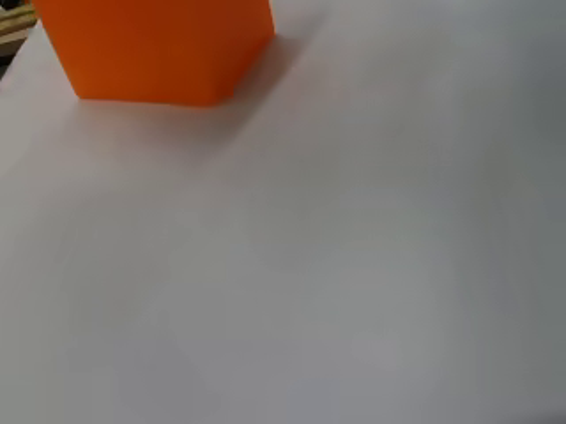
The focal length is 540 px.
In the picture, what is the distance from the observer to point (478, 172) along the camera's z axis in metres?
0.354

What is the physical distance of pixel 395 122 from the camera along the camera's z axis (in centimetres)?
41.3

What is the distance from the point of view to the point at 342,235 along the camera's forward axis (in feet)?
1.100

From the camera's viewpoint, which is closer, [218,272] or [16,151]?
[218,272]

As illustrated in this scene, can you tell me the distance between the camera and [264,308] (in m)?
0.305

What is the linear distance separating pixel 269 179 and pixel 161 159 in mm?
102

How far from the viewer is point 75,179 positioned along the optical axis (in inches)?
17.42

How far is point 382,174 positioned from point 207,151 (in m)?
0.147

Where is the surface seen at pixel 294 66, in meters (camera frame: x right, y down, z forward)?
(0.009, -0.139, 0.512)

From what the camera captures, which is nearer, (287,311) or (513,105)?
(287,311)

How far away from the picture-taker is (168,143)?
1.490ft

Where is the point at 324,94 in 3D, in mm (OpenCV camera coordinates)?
(34, -102, 463)

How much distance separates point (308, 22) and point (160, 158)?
0.249 meters

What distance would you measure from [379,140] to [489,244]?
12.6 centimetres

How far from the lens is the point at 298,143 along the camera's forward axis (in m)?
0.417

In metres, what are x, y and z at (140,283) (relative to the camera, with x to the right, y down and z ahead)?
(-0.091, 0.045, 0.339)

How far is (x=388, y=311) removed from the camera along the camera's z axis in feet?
0.941

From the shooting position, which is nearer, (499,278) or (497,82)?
(499,278)

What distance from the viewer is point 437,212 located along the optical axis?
33.4 cm

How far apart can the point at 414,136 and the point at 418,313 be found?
15.8cm

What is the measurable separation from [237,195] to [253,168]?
3.1cm
